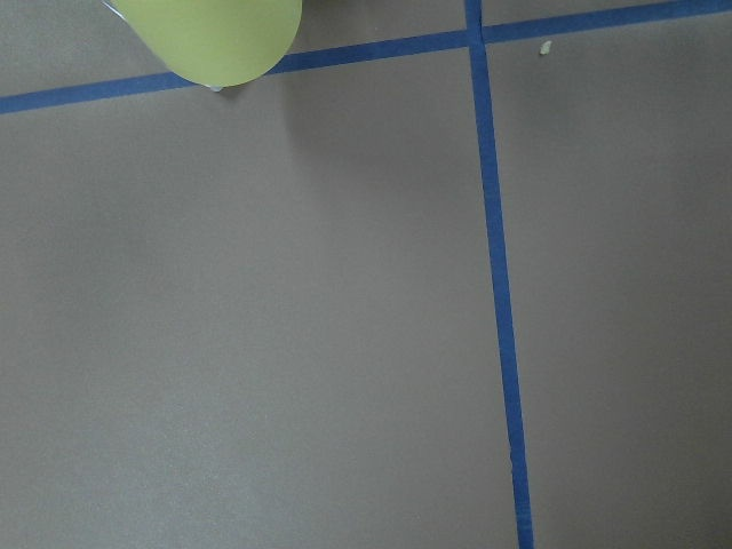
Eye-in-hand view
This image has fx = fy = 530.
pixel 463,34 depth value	314 millimetres.
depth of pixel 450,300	332 millimetres.
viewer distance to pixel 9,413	353 millimetres.
